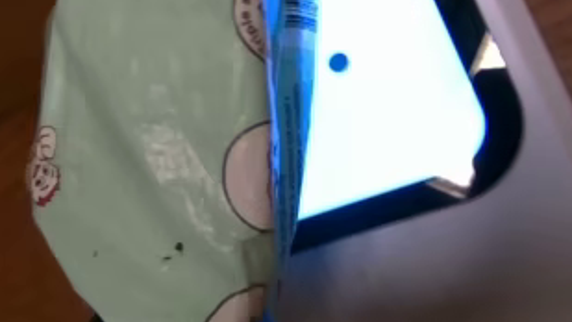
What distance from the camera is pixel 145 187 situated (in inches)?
2.86

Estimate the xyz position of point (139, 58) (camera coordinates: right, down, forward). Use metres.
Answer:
(-0.018, -0.013, 0.072)

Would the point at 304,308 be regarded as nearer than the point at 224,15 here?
No

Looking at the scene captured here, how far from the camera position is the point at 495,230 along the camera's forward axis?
123 millimetres

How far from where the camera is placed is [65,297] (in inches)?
9.62

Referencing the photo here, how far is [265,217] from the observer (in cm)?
7.2

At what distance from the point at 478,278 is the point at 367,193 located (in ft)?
0.087

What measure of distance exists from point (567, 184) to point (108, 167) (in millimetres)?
85

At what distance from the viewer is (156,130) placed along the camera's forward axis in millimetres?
72

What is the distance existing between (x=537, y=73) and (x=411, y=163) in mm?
27

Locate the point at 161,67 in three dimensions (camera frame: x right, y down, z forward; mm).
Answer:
(-15, -11, 72)

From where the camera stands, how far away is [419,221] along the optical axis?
0.406 feet

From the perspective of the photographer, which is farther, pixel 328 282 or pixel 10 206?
pixel 10 206

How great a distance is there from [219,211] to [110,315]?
1.9cm

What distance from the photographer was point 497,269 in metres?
0.126

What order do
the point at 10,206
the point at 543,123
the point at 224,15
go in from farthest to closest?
the point at 10,206 → the point at 543,123 → the point at 224,15

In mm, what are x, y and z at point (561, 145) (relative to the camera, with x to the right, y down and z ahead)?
(48, -3, 117)

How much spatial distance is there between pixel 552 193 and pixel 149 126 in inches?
3.16

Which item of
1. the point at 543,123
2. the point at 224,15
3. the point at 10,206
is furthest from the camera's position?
the point at 10,206

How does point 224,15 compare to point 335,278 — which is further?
point 335,278

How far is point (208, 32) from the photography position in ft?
0.233

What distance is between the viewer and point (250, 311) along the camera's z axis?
0.071m

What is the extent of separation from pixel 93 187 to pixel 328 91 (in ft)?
0.216
